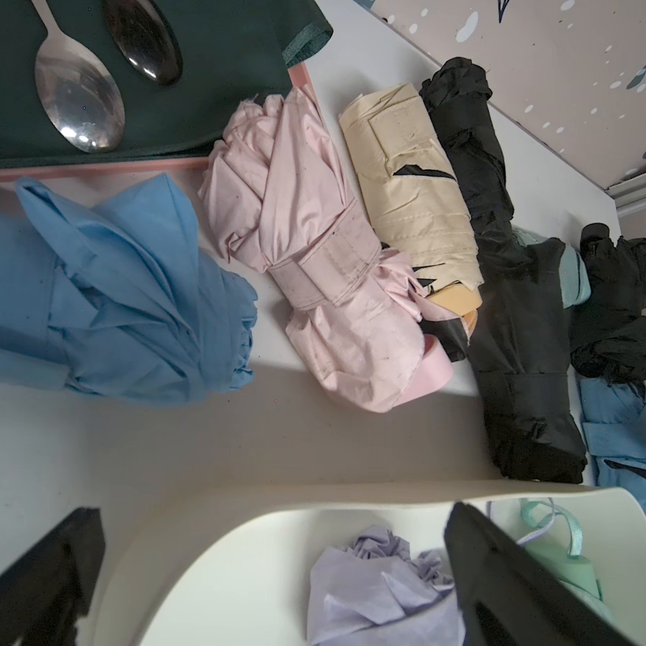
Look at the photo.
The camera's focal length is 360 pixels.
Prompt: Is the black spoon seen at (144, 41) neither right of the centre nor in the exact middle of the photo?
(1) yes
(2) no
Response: 1

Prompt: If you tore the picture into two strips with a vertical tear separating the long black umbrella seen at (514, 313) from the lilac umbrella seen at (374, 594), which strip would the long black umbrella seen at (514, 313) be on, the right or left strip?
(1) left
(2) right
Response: 2

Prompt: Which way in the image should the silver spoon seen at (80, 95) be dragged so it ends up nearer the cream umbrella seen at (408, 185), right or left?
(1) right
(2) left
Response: 1

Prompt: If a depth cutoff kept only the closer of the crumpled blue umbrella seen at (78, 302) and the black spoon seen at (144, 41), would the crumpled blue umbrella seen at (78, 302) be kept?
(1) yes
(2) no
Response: 1

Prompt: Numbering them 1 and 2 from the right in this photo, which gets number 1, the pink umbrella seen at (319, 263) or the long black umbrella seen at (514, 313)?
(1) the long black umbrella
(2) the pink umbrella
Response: 1

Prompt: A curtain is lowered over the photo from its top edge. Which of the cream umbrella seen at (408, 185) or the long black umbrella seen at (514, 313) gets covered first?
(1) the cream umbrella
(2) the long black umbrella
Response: 1

